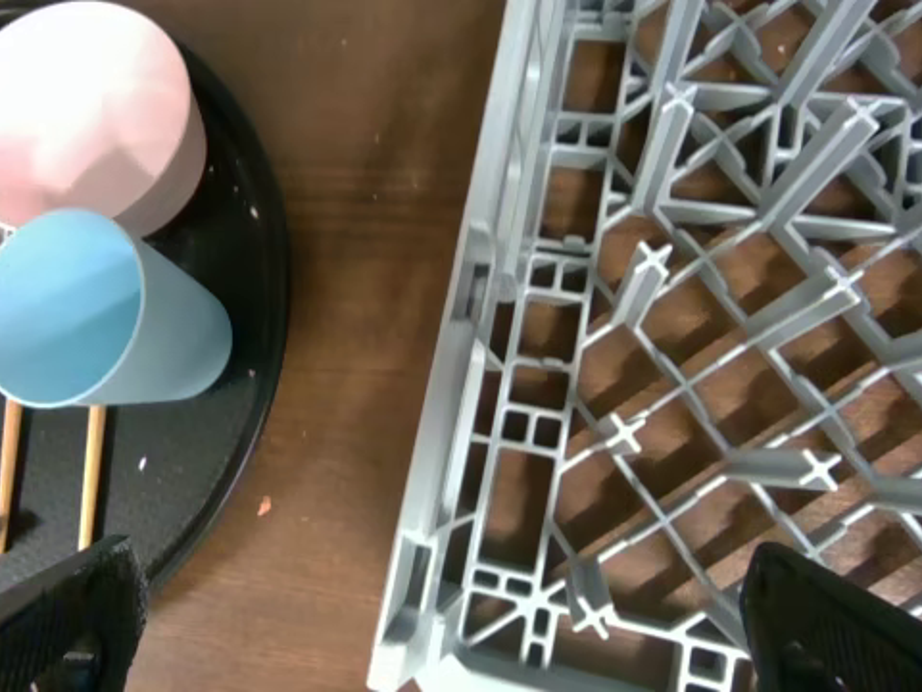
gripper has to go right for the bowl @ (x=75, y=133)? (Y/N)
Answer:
N
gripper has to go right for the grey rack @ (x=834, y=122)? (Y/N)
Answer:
Y
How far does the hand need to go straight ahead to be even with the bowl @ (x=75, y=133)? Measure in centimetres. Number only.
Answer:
28.0
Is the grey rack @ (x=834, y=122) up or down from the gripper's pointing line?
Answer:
up
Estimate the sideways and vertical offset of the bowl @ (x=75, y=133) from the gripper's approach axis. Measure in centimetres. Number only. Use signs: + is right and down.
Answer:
[-19.7, -3.6]
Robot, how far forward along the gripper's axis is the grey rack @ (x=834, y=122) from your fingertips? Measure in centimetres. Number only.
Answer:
13.0
